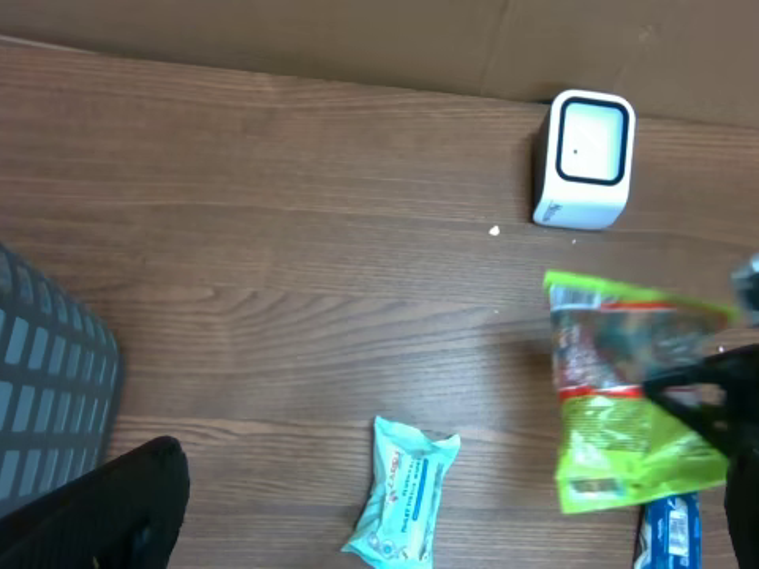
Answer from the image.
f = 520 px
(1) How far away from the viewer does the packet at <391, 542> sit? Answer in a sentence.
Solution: The packet at <391, 542> lies at roughly 16.5 in from the camera.
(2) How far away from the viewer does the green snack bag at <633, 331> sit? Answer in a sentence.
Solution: The green snack bag at <633, 331> lies at roughly 14.7 in from the camera.
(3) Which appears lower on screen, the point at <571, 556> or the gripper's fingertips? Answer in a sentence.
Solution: The point at <571, 556> is lower in the frame.
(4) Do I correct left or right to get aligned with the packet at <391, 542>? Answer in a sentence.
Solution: The side of the gripper that the packet at <391, 542> is on is the left.
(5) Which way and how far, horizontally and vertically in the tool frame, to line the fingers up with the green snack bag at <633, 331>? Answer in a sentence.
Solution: The in-plane displacement from the gripper axis to the green snack bag at <633, 331> amounts to 5.2 in to the right and 4.8 in down.
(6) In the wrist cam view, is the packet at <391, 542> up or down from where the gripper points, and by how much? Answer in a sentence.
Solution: On the wrist cam picture, the packet at <391, 542> is away from where the fingers aim, vertically, by 11.8 in down.
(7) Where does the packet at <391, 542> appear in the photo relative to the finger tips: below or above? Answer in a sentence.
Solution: The packet at <391, 542> appears below the finger tips in the photo.
